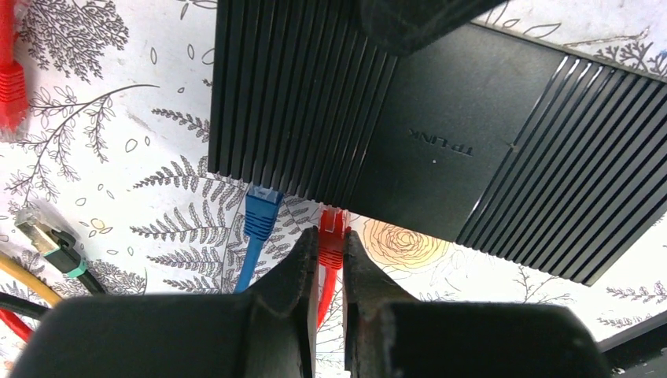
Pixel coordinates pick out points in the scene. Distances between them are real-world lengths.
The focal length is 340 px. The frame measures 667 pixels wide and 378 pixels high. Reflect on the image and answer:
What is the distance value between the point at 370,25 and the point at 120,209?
0.514ft

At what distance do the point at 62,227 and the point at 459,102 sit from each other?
209 mm

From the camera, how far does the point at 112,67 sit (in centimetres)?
13.0

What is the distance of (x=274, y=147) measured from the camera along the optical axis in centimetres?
11.2

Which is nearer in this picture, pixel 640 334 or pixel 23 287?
pixel 640 334

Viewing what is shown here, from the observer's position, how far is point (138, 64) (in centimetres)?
12.8

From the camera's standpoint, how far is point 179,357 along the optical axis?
0.030 m

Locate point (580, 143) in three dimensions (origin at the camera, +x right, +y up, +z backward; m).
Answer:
(0.074, 0.015, -0.101)

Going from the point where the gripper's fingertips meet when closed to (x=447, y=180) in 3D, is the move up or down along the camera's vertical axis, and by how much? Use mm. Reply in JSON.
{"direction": "up", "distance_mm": 23}

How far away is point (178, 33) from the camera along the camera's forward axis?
120 mm

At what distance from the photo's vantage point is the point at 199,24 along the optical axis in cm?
11.7

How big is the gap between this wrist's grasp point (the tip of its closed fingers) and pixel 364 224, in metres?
0.016

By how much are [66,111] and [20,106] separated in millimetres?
16

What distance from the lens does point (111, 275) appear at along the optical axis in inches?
7.77

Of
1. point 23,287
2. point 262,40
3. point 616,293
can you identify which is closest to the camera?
point 262,40

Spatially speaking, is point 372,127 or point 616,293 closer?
point 372,127

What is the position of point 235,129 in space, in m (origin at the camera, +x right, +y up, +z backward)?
(-0.033, 0.021, -0.113)

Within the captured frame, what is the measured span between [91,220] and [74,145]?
4.4 centimetres

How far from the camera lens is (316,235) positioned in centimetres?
13.3

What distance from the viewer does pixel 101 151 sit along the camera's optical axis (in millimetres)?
152

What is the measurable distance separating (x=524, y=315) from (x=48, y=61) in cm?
17.8

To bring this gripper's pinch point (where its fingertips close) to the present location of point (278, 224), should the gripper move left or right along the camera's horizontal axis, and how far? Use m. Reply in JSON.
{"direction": "left", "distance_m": 0.024}

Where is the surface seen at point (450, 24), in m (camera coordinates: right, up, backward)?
(0.023, 0.033, -0.067)

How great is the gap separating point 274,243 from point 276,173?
0.189 feet

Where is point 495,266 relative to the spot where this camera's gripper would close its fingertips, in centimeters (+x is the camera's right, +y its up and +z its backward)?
(7.5, -1.5, -0.3)

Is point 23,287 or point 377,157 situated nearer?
point 377,157

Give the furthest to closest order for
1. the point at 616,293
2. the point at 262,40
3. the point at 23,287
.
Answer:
the point at 23,287 > the point at 616,293 > the point at 262,40
